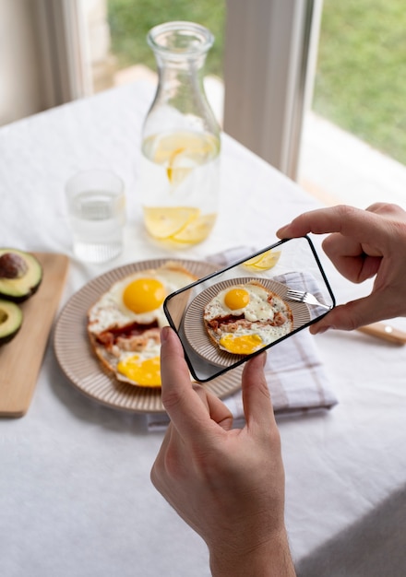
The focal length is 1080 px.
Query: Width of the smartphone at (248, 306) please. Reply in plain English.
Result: To fit around the smartphone at (248, 306), the fingers should spread 86 millimetres.
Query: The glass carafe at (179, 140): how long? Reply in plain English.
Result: End to end, the glass carafe at (179, 140) spans about 274 millimetres.
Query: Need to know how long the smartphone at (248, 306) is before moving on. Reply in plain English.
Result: The length of the smartphone at (248, 306) is about 151 millimetres.
